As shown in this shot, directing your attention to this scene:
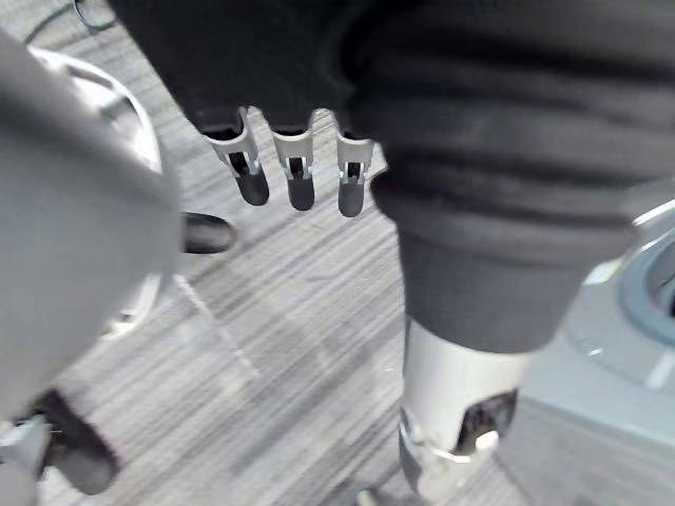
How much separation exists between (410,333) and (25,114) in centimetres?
14.0

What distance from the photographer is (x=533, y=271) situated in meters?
0.063

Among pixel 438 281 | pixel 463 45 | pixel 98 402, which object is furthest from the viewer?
pixel 98 402

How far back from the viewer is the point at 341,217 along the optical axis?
0.606 m

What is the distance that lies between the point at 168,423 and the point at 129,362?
11.9 cm

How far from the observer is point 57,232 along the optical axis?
0.375 ft

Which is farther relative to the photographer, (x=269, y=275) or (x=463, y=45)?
(x=269, y=275)

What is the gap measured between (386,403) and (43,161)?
0.616 meters

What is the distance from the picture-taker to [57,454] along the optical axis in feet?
1.412

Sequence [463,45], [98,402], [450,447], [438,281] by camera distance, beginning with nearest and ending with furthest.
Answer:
[463,45] → [438,281] → [450,447] → [98,402]

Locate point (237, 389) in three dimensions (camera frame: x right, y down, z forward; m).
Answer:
(-0.183, 0.221, 0.548)

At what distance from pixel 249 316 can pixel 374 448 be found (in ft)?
1.128

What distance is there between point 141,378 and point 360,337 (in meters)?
0.372

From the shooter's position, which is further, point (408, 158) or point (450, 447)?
point (450, 447)

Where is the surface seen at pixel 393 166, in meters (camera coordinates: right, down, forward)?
(0.011, -0.020, 0.067)

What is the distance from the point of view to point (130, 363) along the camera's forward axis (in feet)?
1.684

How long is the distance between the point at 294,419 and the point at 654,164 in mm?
612

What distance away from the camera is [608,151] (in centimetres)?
4.9

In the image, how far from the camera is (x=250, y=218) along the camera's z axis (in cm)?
56.7

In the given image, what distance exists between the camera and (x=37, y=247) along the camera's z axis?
0.107 metres

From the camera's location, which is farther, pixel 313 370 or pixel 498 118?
pixel 313 370

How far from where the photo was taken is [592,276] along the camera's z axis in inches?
17.50

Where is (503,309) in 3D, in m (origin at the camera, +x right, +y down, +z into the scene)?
(0.036, 0.011, 0.072)
